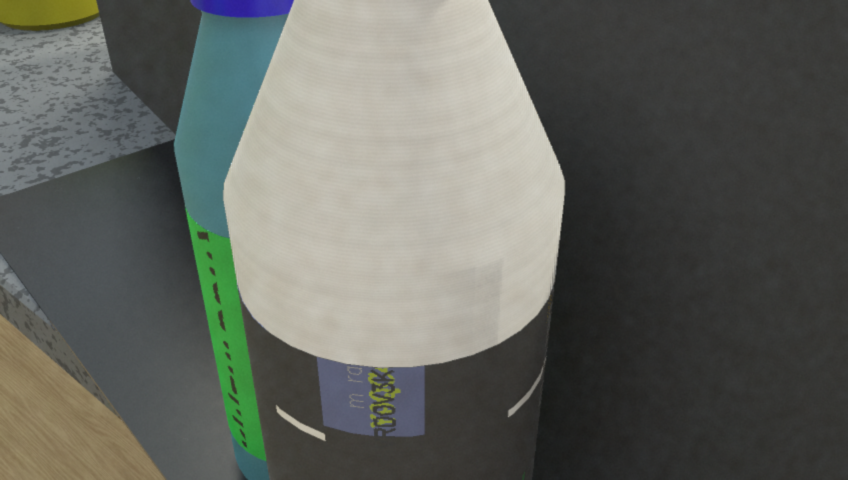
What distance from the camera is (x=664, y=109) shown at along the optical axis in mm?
155

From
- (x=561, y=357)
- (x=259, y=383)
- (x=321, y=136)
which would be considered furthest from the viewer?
(x=561, y=357)

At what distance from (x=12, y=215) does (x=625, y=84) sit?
31.0 cm

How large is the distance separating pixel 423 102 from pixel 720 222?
6.9 centimetres

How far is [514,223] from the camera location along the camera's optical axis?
12.7 cm

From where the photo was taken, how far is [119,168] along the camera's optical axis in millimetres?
406

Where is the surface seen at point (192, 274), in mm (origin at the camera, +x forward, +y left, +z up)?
(334, 95, -14)

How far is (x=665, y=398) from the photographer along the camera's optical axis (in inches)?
7.21

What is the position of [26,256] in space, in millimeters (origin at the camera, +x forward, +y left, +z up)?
(344, 169, -7)

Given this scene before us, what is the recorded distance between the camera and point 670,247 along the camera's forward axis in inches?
6.54

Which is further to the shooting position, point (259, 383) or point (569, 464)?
point (569, 464)

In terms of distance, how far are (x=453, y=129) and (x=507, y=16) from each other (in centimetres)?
7.4

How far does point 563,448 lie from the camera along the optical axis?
8.87 inches

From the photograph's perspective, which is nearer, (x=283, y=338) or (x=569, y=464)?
(x=283, y=338)

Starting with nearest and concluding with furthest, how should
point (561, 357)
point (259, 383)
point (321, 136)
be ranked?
point (321, 136)
point (259, 383)
point (561, 357)

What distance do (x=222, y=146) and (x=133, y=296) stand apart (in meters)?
0.17

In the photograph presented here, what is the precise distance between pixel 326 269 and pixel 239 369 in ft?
0.35

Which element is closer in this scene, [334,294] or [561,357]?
[334,294]

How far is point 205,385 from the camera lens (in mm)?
282

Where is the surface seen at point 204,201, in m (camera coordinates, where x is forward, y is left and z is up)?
(0.188, 0.051, 0.009)

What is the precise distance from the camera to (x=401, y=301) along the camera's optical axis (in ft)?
0.41

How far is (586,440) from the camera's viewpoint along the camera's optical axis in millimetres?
215

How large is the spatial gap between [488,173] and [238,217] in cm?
4.2
